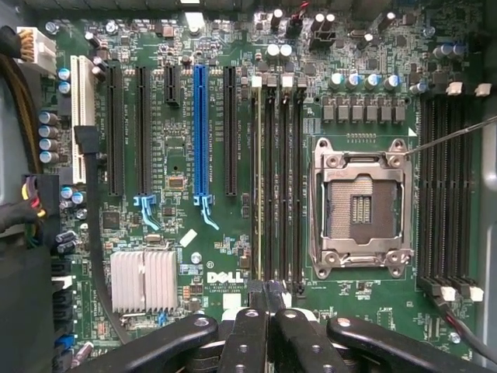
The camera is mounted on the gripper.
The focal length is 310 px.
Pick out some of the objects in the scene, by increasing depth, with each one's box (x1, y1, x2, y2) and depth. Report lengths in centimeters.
- white power connector: [16, 26, 57, 76]; 19.7 cm
- black flat cable: [74, 126, 131, 344]; 19.7 cm
- black expansion slot: [164, 65, 181, 106]; 21.1 cm
- blue expansion slot: [193, 64, 219, 230]; 21.1 cm
- black expansion slot: [223, 67, 238, 197]; 21.2 cm
- black expansion slot: [106, 66, 124, 197]; 21.3 cm
- silver heatsink: [110, 251, 177, 312]; 21.3 cm
- black expansion slot: [134, 67, 151, 196]; 21.3 cm
- black memory slot: [292, 90, 305, 289]; 22.0 cm
- black memory slot: [278, 96, 290, 279]; 22.0 cm
- green computer motherboard: [40, 2, 481, 359]; 22.0 cm
- black memory slot: [263, 89, 276, 281]; 22.1 cm
- black memory slot: [433, 96, 448, 277]; 22.1 cm
- black memory slot: [458, 102, 474, 277]; 22.3 cm
- black memory slot: [418, 99, 431, 278]; 22.4 cm

